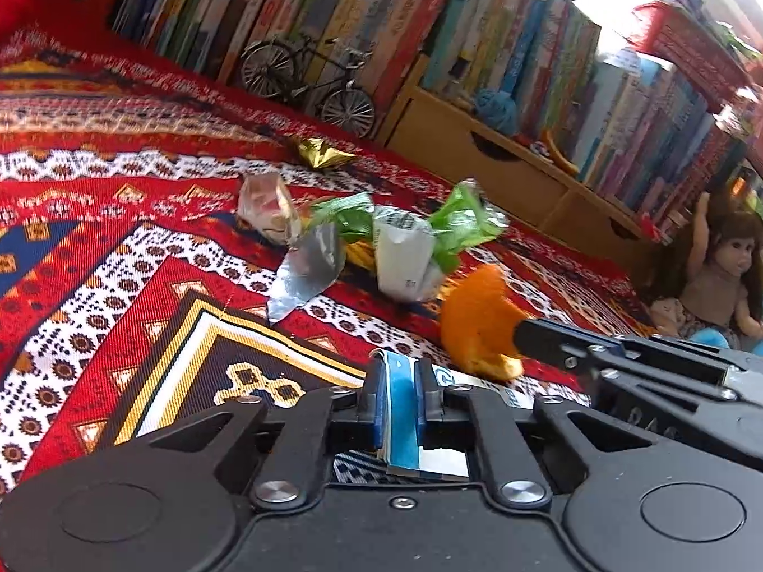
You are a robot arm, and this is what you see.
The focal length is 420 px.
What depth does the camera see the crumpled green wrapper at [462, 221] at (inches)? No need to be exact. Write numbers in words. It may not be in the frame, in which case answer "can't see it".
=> Nine inches
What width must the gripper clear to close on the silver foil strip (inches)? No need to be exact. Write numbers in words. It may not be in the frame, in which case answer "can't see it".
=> One inch
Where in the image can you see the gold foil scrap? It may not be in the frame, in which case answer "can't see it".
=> [324, 151]
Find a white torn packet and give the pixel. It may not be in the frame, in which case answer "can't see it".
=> [406, 261]
